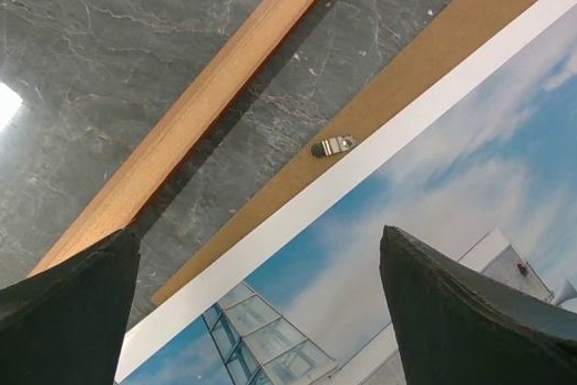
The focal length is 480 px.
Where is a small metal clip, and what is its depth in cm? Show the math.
Position in the image: (333, 145)
Endpoints: (310, 151), (355, 142)
Span in pixels = sqrt((355 - 310)^2 + (151 - 142)^2) = 46 px
Physical span: about 2.3 cm
Depth = focal length * physical span / span in pixels = 480 * 2.3 / 46 = 24.0 cm
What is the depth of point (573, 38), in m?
0.258
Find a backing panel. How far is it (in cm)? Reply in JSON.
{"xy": [459, 37], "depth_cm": 24.9}
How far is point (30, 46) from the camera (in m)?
0.220
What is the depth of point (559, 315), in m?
0.081
